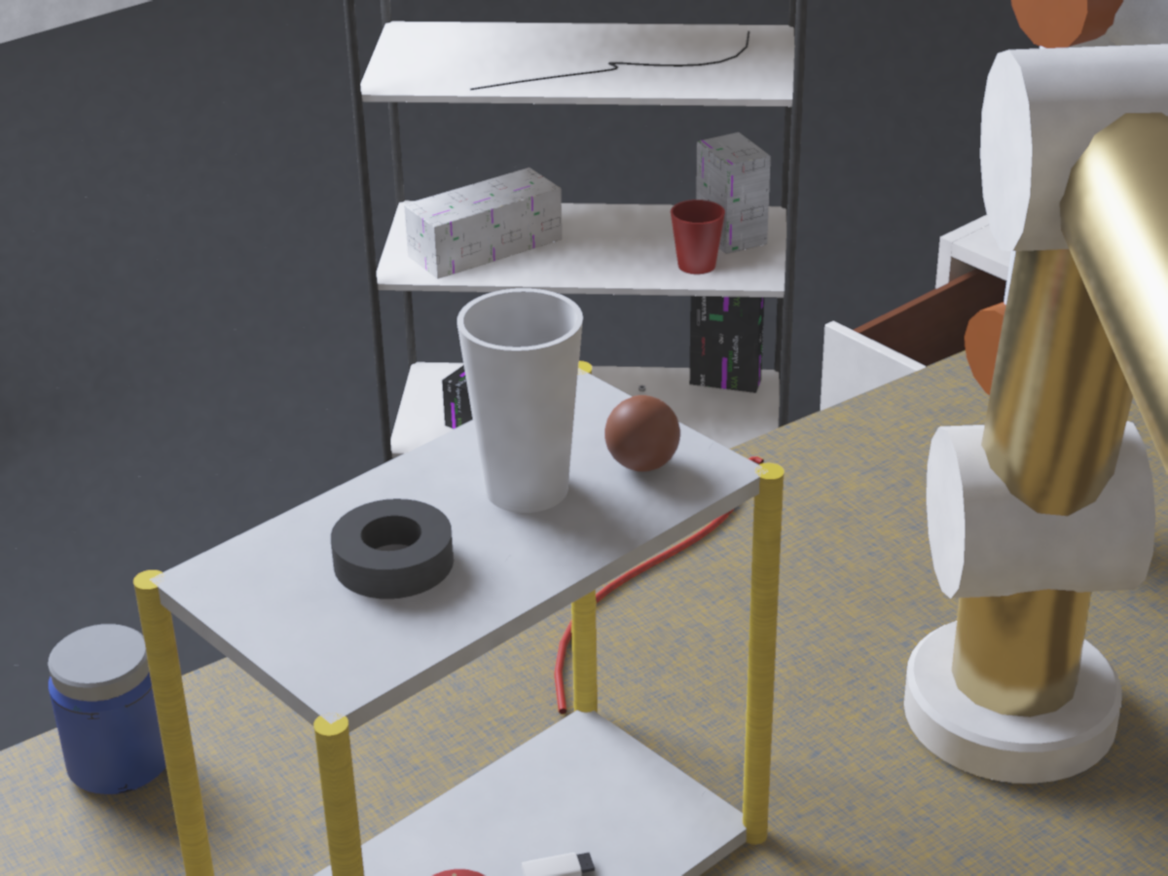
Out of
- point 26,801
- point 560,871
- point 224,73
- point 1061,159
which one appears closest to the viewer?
point 1061,159

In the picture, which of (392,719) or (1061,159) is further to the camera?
(392,719)

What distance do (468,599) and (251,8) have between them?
3.913 meters

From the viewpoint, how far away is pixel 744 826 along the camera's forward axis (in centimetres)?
125.0

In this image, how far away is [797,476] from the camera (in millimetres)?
1602

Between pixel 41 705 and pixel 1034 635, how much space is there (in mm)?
1662

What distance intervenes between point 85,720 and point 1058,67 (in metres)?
0.718

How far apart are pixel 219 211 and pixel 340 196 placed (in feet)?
0.767

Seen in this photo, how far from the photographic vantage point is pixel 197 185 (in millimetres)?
3880

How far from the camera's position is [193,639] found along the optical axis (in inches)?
105.54

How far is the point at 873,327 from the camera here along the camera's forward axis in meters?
2.058

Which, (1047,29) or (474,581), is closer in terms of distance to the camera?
(474,581)

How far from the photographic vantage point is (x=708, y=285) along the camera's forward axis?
2.430m

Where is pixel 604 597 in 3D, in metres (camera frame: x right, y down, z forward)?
(0.016, 0.119, 1.472)

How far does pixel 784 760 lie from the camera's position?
51.89 inches

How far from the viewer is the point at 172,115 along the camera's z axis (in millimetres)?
4170

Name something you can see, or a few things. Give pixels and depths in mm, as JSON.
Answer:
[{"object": "plug", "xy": [560, 865], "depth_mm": 1214}, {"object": "jar", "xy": [105, 710], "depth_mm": 1256}]

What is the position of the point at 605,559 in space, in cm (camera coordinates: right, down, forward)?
(1.2, 6.4, 104.0)
